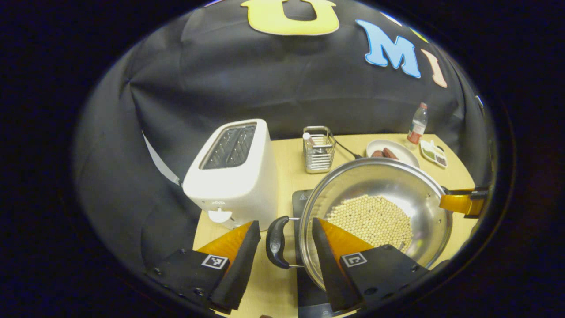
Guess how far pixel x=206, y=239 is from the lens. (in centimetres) Close to 24.3 cm.
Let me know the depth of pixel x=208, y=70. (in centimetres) The camera is 31.5 cm from pixel x=208, y=70.
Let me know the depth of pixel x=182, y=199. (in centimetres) Looks like 41.3 cm.
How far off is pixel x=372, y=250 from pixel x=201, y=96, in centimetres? Best guess: 57.0 cm.
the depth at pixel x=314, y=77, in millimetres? Roughly 372 mm from the viewpoint.
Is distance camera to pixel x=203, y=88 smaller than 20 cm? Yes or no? no
